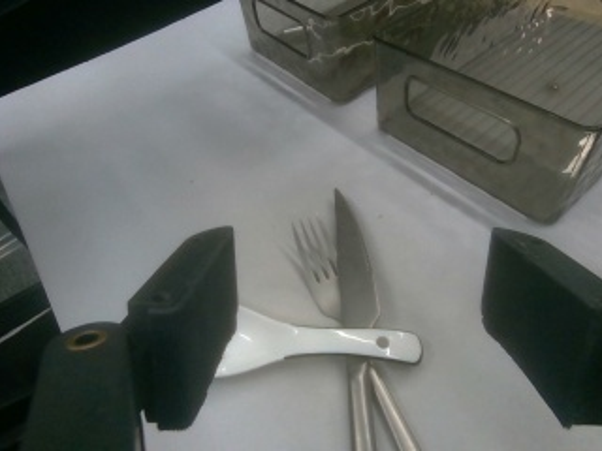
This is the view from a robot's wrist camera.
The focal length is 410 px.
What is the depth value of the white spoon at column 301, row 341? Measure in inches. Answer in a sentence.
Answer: From the lens, the white spoon at column 301, row 341 is about 8.3 inches away.
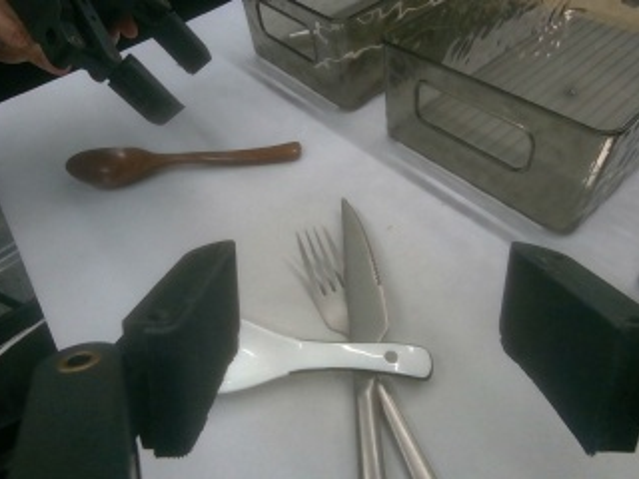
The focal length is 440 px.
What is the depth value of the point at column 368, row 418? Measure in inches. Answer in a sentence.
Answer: From the lens, the point at column 368, row 418 is about 7.8 inches away.
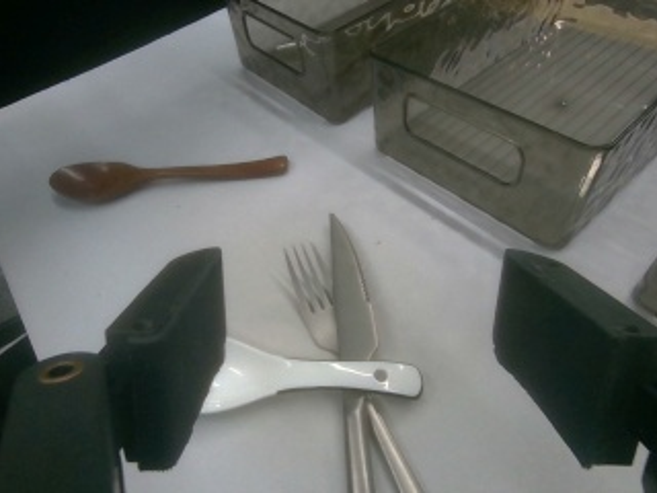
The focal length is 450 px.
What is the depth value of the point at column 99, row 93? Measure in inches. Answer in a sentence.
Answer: From the lens, the point at column 99, row 93 is about 17.3 inches away.
